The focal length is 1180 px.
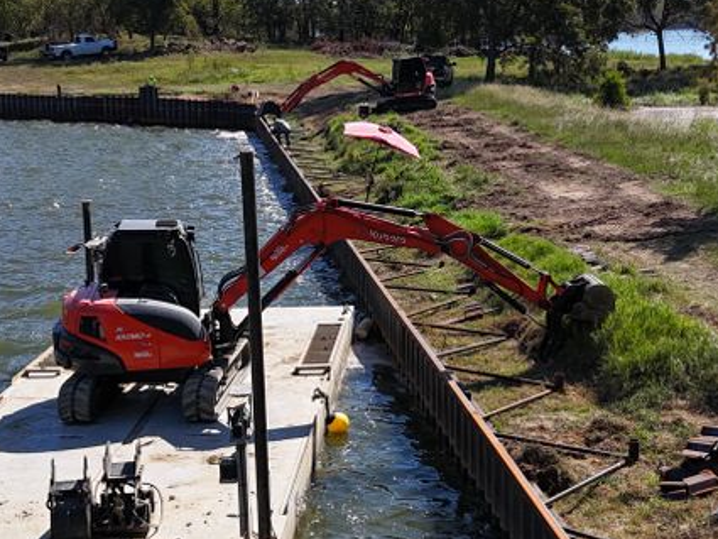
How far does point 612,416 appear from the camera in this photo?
50.8ft

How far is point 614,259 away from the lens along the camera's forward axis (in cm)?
2293

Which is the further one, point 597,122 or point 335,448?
point 597,122

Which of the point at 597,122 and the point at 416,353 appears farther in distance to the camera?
the point at 597,122

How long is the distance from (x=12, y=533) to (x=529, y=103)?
39.2 meters

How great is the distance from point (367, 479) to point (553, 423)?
8.54ft

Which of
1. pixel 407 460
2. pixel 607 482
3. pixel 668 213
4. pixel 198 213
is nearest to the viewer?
pixel 607 482

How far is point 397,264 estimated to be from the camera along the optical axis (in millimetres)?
25500

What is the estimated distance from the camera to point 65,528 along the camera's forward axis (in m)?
12.1

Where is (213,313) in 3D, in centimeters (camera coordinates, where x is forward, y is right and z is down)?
(1564, -190, 57)

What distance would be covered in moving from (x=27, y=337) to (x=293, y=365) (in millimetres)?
6854

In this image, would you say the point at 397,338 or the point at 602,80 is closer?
the point at 397,338

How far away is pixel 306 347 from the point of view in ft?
62.9

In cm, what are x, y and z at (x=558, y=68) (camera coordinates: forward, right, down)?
(6462, 1107, -1116)

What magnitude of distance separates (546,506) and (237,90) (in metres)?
56.3

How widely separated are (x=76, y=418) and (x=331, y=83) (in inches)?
2168

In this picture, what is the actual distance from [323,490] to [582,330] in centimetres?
484

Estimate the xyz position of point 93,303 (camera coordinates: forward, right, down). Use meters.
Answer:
(14.70, -3.24, 0.41)

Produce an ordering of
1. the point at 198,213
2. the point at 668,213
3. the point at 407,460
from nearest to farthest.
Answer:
the point at 407,460 < the point at 668,213 < the point at 198,213

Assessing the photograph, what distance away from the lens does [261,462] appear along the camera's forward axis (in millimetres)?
11663

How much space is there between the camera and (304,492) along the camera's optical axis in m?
14.9

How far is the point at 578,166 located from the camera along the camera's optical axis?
34.8 meters

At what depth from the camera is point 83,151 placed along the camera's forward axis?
174 ft
